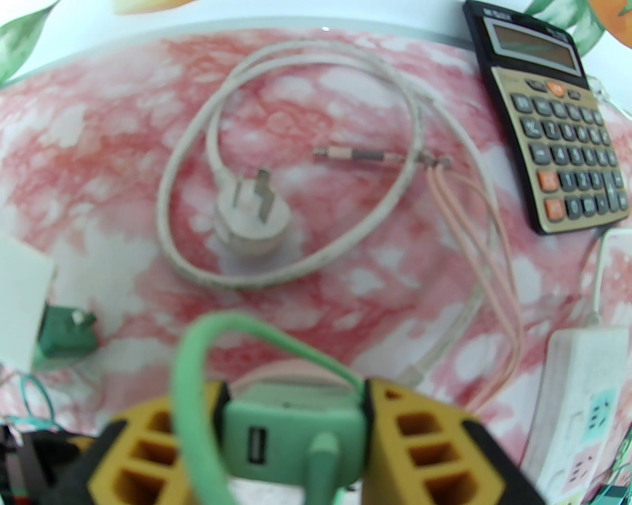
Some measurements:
Teleop here, how wide is the plug seen at column 253, row 216 so I can set the jaws? Measure in mm. Number only. Answer: 38
What's the depth to the plug seen at column 253, row 216? Measure in mm. Number only. Answer: 152
